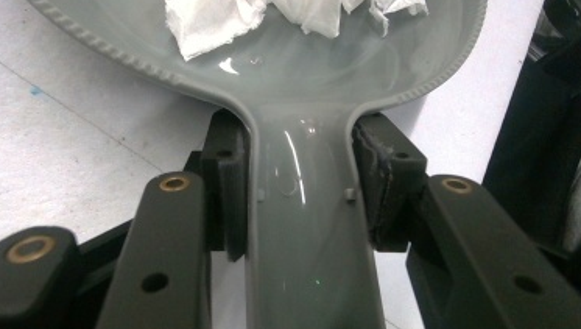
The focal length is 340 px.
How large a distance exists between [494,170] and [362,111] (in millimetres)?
240

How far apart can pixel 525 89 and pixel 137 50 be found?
1.153 feet

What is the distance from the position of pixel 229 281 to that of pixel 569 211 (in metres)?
0.255

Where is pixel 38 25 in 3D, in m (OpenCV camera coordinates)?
(-0.082, -0.045, 0.105)

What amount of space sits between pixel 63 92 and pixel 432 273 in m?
0.116

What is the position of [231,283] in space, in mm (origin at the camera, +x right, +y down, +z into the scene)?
(-19, 37, 106)

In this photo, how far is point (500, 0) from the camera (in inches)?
7.33

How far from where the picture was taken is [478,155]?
0.154m

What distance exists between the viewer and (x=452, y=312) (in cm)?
6.1

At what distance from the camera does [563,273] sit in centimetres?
6.7

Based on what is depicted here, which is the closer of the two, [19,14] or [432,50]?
[19,14]

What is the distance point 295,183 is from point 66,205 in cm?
6.8

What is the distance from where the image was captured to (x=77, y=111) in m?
0.103

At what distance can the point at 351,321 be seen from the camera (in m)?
0.073

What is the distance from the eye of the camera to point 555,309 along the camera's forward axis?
0.048 metres

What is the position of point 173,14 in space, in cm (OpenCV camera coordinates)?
(-3.8, -4.8, 10.7)

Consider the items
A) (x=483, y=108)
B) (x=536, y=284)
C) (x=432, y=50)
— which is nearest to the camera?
(x=536, y=284)

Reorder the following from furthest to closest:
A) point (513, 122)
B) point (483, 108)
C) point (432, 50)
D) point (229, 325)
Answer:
point (513, 122) → point (483, 108) → point (432, 50) → point (229, 325)

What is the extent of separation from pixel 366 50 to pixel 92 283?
0.117 meters

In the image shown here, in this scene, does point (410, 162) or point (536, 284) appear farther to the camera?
point (410, 162)

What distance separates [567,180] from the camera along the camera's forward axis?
258 millimetres

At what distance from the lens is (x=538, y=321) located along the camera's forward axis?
0.153ft

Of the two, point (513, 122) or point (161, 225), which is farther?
point (513, 122)
